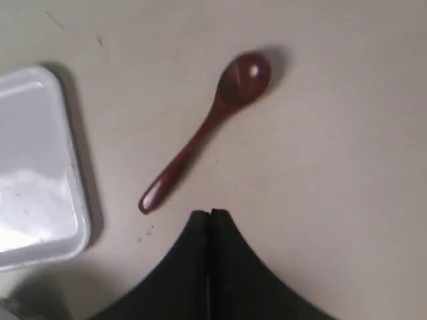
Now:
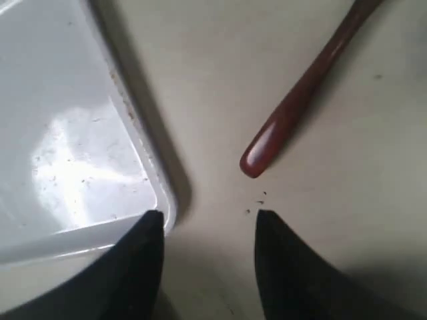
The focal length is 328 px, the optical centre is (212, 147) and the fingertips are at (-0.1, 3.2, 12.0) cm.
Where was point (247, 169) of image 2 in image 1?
[142, 208]
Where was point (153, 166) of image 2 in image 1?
[80, 201]
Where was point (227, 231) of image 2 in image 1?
[123, 254]
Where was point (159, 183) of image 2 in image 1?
[81, 214]
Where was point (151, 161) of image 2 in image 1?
[79, 198]
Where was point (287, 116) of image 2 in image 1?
[168, 176]
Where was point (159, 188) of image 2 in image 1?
[81, 217]
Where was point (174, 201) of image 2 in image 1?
[90, 228]
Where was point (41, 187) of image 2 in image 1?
out of view
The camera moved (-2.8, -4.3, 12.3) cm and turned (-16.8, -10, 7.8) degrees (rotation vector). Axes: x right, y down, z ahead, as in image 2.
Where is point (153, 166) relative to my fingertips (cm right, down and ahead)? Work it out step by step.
Same point in image 1: (80, 201)
Lens distortion: small
With the camera's turn undone = (80, 201) rotated by (16.8, 10, -7.8) degrees = (146, 117)
Disparity in y = 117 − 166 = -49 px
Pixels from centre = 117 − 147 = -30 px
Depth = (focal length × move down − pixels from centre × move ahead) / disparity = (328 × (-4.3) − (-30) × 12.3) / (-49) = (-1410.4 − (-369)) / (-49) = -1041.4 / (-49) = 21.3 cm
Right of the camera = (x − centre x) × depth / focal length = (153 − 212) × 21.3 / 328 = -3.8 cm
Down from the camera = (y − centre y) × depth / focal length = (166 − 147) × 21.3 / 328 = 1.2 cm
From the fingertips = (right, down, depth) − fingertips = (-3.8, 1.2, 21.3) − (-0.1, 3.2, 12.0) = (-3.7, -2.0, 9.3) cm
Between the fingers? no
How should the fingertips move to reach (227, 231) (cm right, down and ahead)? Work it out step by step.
Same point in image 1: (123, 254)
Lens distortion: small
With the camera's turn undone = (123, 254) rotated by (16.8, 10, -7.8) degrees = (193, 159)
Disparity in y = 159 − 231 = -72 px
Pixels from centre = 159 − 147 = 12 px
Depth = (focal length × move down − pixels from centre × move ahead) / disparity = (328 × (-4.3) − 12 × 12.3) / (-72) = (-1410.4 − 147.6) / (-72) = -1558 / (-72) = 21.6 cm
Right of the camera = (x − centre x) × depth / focal length = (227 − 212) × 21.6 / 328 = 1.0 cm
Down from the camera = (y − centre y) × depth / focal length = (231 − 147) × 21.6 / 328 = 5.5 cm
From the fingertips = (right, down, depth) − fingertips = (1.0, 5.5, 21.6) − (-0.1, 3.2, 12.0) = (1.1, 2.3, 9.6) cm
Between the fingers? no
